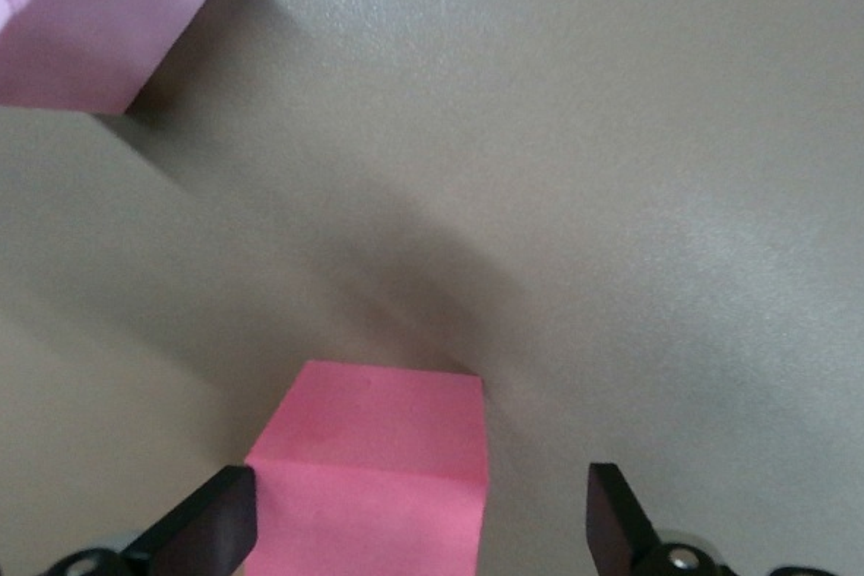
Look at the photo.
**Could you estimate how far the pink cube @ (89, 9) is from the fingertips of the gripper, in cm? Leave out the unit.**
15.0

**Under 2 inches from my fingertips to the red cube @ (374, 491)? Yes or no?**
yes

